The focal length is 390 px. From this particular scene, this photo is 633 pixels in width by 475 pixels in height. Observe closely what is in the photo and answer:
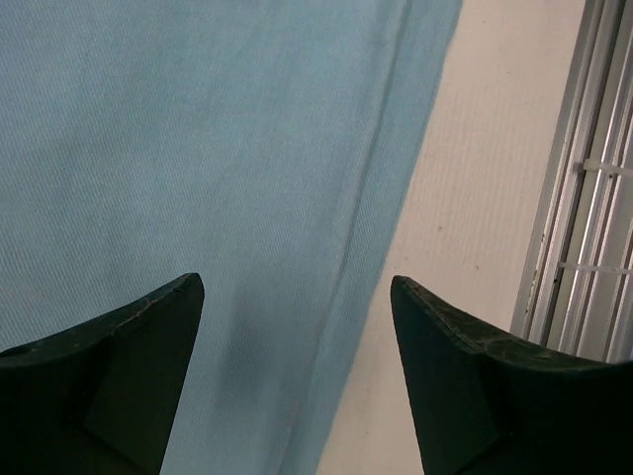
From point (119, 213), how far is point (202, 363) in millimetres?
87

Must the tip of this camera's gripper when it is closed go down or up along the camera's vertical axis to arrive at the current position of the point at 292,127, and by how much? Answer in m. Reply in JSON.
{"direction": "up", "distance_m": 0.077}

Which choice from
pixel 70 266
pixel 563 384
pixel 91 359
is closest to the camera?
pixel 563 384

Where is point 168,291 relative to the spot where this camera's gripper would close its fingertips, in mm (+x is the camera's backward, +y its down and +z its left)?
(26, -1, 39)

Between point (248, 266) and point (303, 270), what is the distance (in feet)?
0.10

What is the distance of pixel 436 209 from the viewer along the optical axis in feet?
0.77

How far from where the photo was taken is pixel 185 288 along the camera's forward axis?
0.437ft

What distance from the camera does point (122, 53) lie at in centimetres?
18.3

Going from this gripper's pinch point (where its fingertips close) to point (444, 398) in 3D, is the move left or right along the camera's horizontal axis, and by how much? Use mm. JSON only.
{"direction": "right", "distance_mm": 37}

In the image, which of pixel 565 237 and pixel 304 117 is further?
pixel 565 237

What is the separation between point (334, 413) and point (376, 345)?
4.6cm

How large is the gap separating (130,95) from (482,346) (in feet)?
0.61

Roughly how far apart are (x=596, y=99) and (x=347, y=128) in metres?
0.18

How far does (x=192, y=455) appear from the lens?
208 millimetres

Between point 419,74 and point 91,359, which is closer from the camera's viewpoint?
point 91,359

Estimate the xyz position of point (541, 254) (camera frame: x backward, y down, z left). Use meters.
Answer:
(-0.258, 0.009, -0.156)

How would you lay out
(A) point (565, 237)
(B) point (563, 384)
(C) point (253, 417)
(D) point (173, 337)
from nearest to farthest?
(B) point (563, 384) < (D) point (173, 337) < (C) point (253, 417) < (A) point (565, 237)

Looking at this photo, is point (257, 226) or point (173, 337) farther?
point (257, 226)

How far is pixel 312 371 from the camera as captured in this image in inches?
8.67

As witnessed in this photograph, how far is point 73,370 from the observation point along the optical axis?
0.236 ft

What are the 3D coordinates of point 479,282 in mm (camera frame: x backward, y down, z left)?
(-247, 26, -109)

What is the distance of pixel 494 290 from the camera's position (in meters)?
0.25

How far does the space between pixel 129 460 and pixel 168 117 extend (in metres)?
0.15

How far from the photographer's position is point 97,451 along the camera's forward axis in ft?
0.27

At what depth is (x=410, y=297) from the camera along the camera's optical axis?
0.399ft

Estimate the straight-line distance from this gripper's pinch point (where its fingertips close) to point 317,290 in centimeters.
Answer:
6.8

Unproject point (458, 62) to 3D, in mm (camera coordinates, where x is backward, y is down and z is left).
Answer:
(-229, -106, -89)
